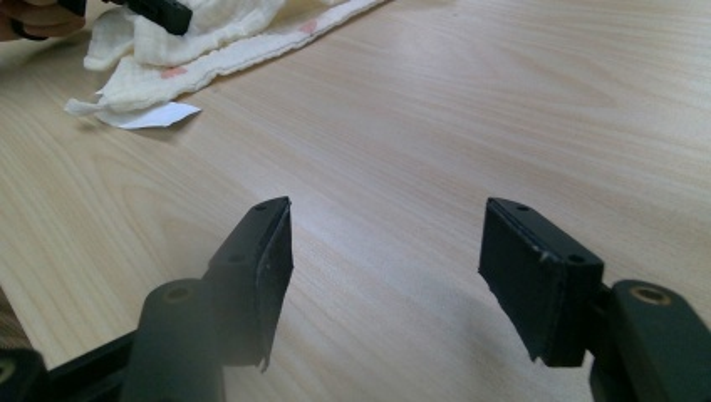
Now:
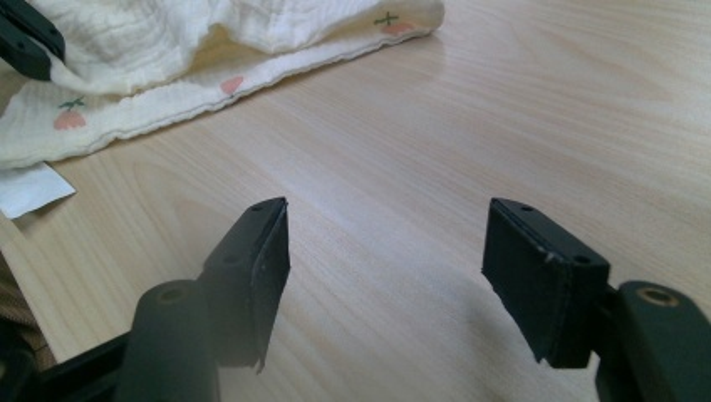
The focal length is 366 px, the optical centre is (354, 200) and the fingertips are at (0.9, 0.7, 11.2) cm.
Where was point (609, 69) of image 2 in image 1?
[561, 80]
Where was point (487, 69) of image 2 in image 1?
[450, 84]
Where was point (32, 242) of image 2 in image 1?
[25, 263]
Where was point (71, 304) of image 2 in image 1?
[62, 320]
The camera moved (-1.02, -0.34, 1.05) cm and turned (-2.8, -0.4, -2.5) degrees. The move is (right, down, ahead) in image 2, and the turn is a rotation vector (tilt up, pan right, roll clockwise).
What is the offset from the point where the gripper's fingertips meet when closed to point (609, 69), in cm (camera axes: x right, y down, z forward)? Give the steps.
In image 1: (561, 80)
Lens distortion: small
With the camera's turn undone = (561, 80) rotated by (2.8, 0.4, 2.5) degrees = (573, 69)
Parallax in x = 573 - 609 = -36 px
Pixels from centre = 573 - 354 = 219 px
Depth = (focal length * move right - pixels from centre * move ahead) / parallax = (366 * (-1.02) - 219 * 1.05) / (-36) = (-373.32 - 229.95) / (-36) = -603.27 / (-36) = 16.8 cm
Right of the camera = (x - centre x) * depth / focal length = (609 - 354) * 16.8 / 366 = 11.7 cm
Down from the camera = (y - centre y) * depth / focal length = (69 - 200) * 16.8 / 366 = -6.0 cm
From the fingertips = (right, down, depth) - fingertips = (11.7, -6.0, 16.8) - (0.9, 0.7, 11.2) = (10.8, -6.7, 5.6) cm
If I closed now, would that point be between the fingertips? no
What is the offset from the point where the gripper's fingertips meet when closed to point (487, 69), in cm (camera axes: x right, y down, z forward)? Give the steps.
In image 1: (450, 84)
Lens distortion: small
With the camera's turn undone = (450, 84) rotated by (2.8, 0.4, 2.5) degrees = (460, 68)
Parallax in x = 460 - 487 = -27 px
Pixels from centre = 460 - 354 = 106 px
Depth = (focal length * move right - pixels from centre * move ahead) / parallax = (366 * (-1.02) - 106 * 1.05) / (-27) = (-373.32 - 111.3) / (-27) = -484.62 / (-27) = 17.9 cm
Right of the camera = (x - centre x) * depth / focal length = (487 - 354) * 17.9 / 366 = 6.5 cm
Down from the camera = (y - centre y) * depth / focal length = (69 - 200) * 17.9 / 366 = -6.4 cm
From the fingertips = (right, down, depth) - fingertips = (6.5, -6.4, 17.9) - (0.9, 0.7, 11.2) = (5.6, -7.1, 6.7) cm
If I closed now, would that point be between the fingertips? no
